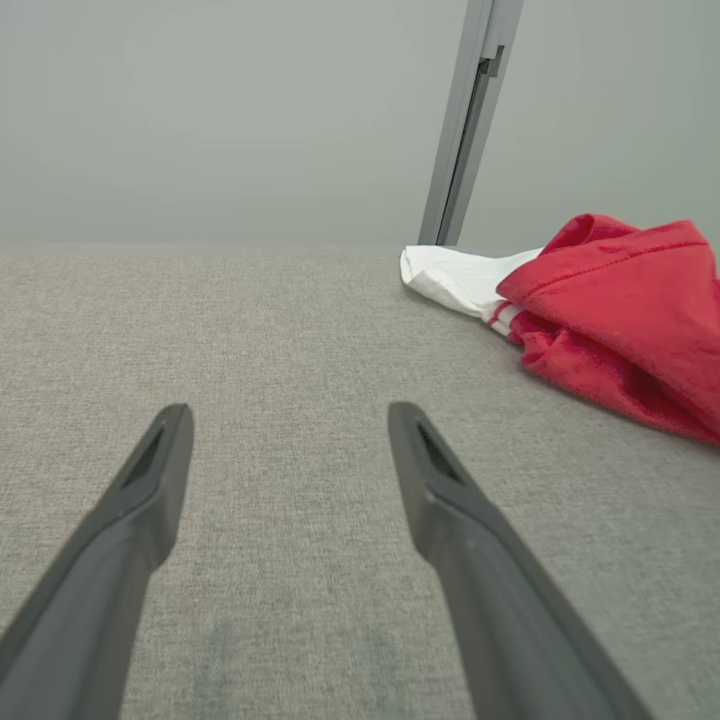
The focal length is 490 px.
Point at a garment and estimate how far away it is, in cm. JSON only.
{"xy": [712, 339], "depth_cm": 20.2}
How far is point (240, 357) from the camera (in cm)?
25.6
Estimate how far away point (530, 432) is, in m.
0.22
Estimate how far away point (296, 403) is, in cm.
23.0
